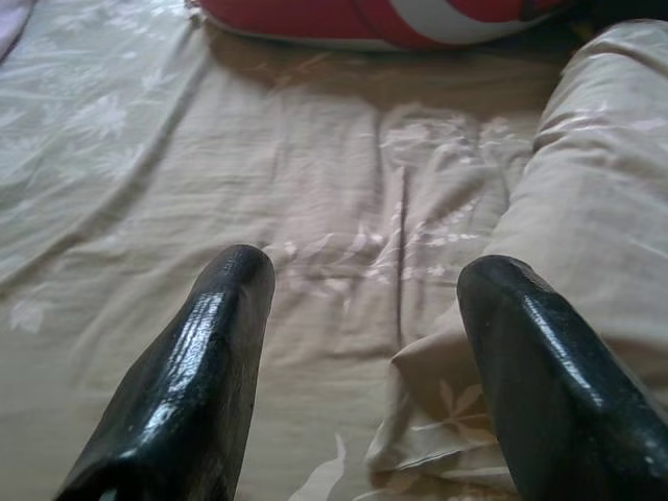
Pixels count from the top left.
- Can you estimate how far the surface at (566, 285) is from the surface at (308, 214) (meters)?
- 0.257 m.
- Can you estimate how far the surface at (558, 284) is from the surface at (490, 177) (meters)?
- 0.245 m.
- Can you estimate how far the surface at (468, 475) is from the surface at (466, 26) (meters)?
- 0.566 m.
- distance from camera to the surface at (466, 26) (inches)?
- 23.2 in.
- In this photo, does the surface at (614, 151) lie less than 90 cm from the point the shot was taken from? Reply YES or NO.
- YES.
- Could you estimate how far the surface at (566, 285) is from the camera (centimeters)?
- 28.6 cm.
